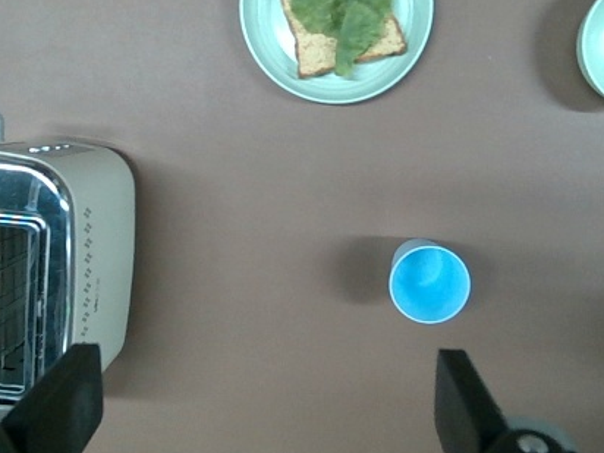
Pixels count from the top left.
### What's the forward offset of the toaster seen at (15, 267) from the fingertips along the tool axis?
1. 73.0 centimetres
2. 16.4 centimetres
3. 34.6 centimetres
3.

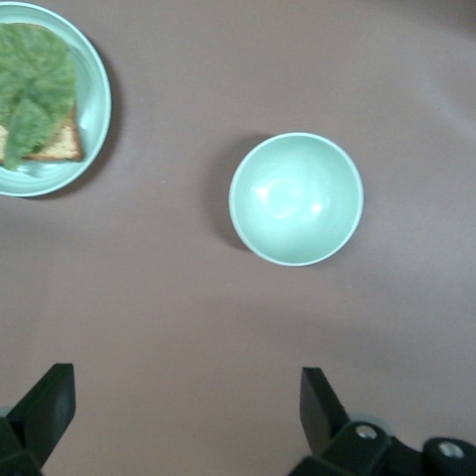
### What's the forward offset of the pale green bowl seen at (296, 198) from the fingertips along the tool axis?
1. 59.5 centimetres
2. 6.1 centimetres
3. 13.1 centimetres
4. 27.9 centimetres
4.

